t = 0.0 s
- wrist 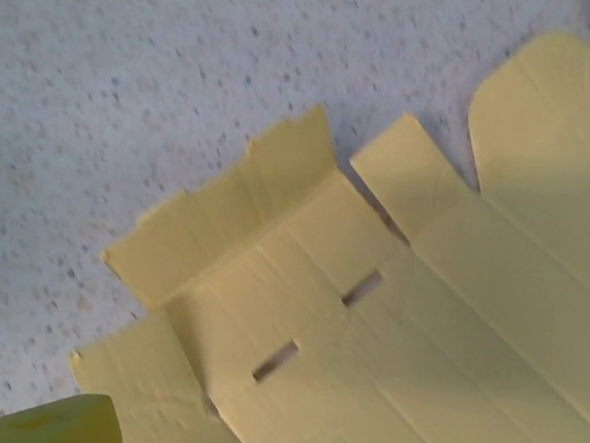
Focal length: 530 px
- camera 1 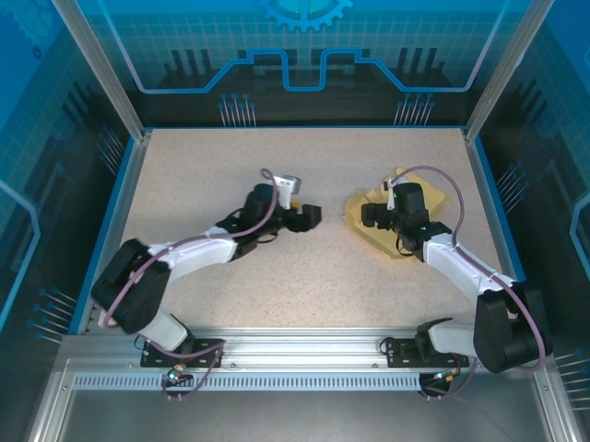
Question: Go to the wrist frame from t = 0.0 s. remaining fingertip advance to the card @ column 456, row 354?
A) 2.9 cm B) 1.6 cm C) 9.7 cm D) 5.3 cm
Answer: C) 9.7 cm

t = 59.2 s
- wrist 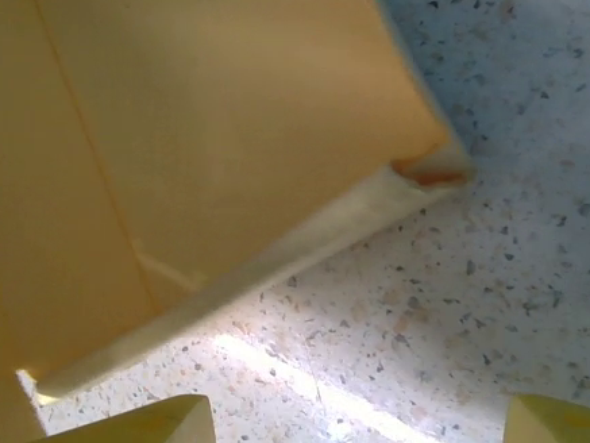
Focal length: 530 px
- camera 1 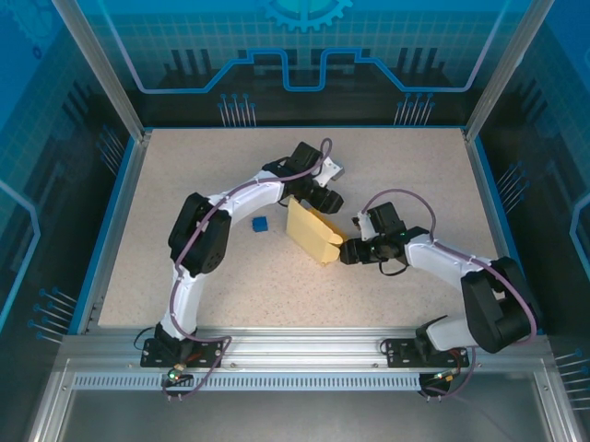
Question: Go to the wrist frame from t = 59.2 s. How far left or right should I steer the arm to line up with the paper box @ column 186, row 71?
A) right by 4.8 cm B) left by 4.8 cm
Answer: B) left by 4.8 cm

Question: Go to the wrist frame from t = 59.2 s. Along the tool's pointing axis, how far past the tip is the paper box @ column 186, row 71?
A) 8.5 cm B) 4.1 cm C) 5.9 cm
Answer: A) 8.5 cm

